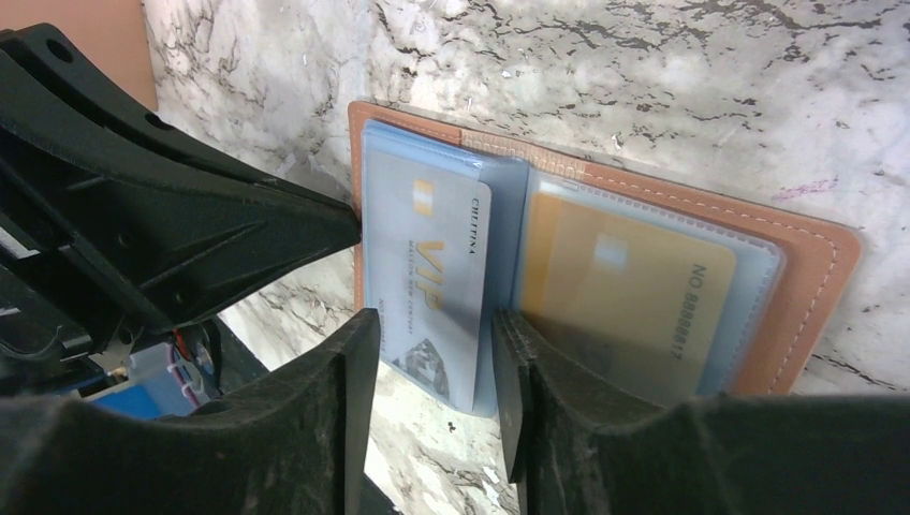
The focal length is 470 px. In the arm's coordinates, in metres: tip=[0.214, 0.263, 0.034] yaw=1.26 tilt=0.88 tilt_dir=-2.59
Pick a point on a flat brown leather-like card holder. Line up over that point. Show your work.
Flat brown leather-like card holder: pixel (816, 268)
Where the gripper would land: (455, 308)
Error right in the picture: about 0.091 m
Error up in the picture: about 0.033 m
Picture right, in the arm's axes = (cos(yaw), sin(yaw)) = (cos(1.26), sin(1.26)) = (0.306, 0.952)
Picture up, in the arm's axes = (-sin(yaw), cos(yaw)) = (-0.952, 0.306)
Move = error right * picture right + error up * picture up = 0.091 * (0.306, 0.952) + 0.033 * (-0.952, 0.306) = (-0.004, 0.097) m
Target = tip + move = (0.214, 0.263) + (-0.004, 0.097) = (0.210, 0.360) m
Distance to move = sqrt((-0.004)^2 + 0.097^2) = 0.097 m
Lined up before moving (within 0.02 m)? 0.097 >= 0.02, so no
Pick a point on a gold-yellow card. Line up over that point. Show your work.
Gold-yellow card: pixel (622, 290)
Where the gripper would land: (455, 308)
Error right in the picture: about 0.054 m
Error up in the picture: about 0.019 m
Picture right, in the arm's axes = (cos(yaw), sin(yaw)) = (cos(1.26), sin(1.26)) = (0.306, 0.952)
Picture up, in the arm's axes = (-sin(yaw), cos(yaw)) = (-0.952, 0.306)
Move = error right * picture right + error up * picture up = 0.054 * (0.306, 0.952) + 0.019 * (-0.952, 0.306) = (-0.002, 0.057) m
Target = tip + move = (0.214, 0.263) + (-0.002, 0.057) = (0.212, 0.320) m
Distance to move = sqrt((-0.002)^2 + 0.057^2) = 0.057 m
Lined up before moving (within 0.02 m)? 0.057 >= 0.02, so no
